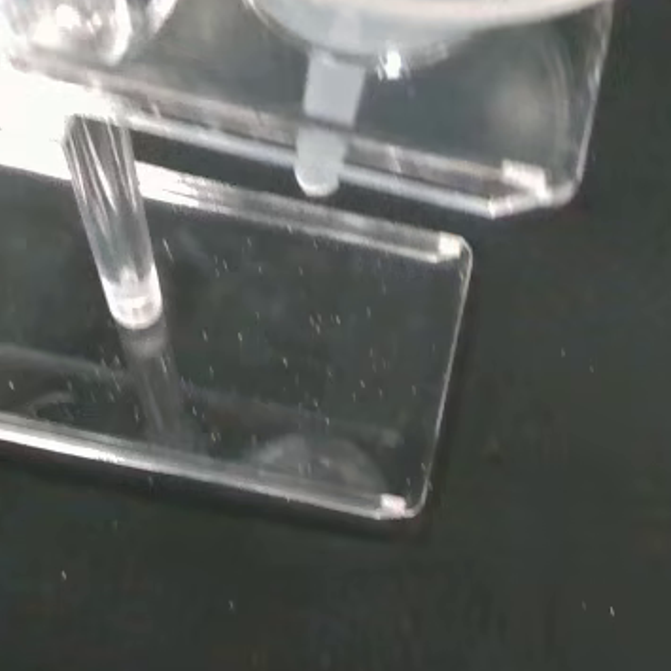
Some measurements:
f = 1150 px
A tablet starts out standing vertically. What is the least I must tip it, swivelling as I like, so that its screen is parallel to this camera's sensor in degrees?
65°
